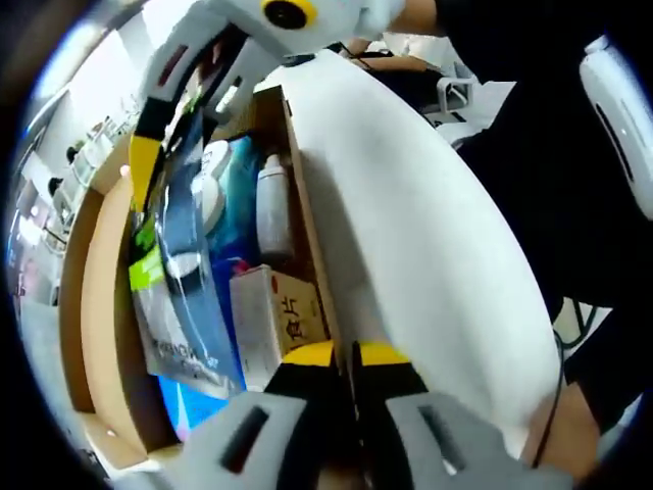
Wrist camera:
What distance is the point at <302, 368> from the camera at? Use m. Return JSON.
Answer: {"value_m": 0.081}
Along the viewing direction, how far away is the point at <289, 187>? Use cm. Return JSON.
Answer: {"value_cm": 19.2}
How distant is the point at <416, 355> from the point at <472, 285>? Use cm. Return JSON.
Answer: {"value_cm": 8.0}
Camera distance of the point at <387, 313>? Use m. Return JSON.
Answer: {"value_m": 0.163}
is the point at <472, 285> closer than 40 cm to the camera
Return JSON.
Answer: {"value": true}
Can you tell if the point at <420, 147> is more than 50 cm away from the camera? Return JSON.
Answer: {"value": false}
